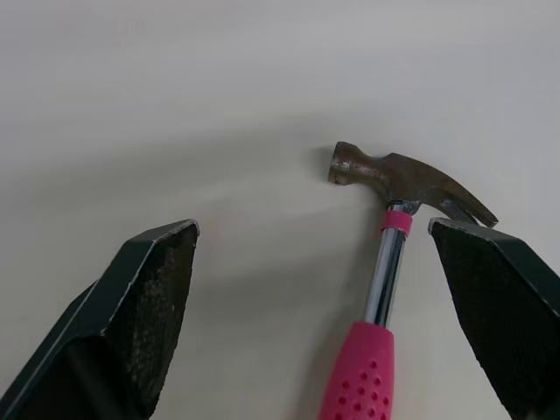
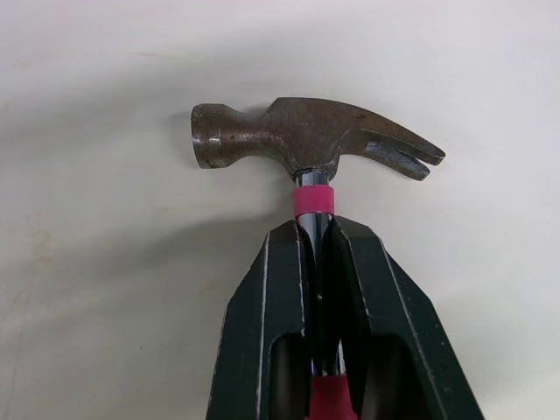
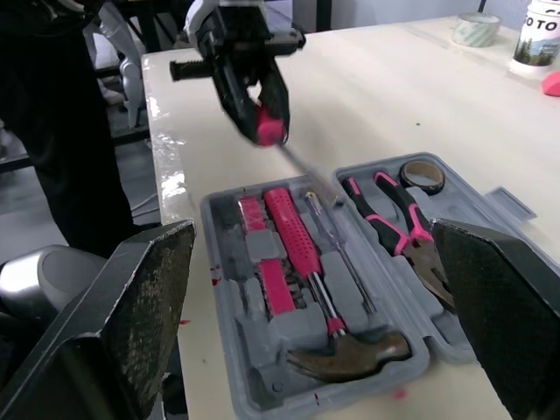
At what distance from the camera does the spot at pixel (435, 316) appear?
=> Maybe 227 mm.
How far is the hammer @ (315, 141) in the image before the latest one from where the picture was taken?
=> 100 mm or so.
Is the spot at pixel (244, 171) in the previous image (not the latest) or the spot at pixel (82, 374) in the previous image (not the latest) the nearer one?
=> Looks like the spot at pixel (82, 374) in the previous image (not the latest).
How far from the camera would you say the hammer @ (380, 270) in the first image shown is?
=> Its depth is about 132 mm.
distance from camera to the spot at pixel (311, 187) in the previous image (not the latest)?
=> It's about 94 mm away.
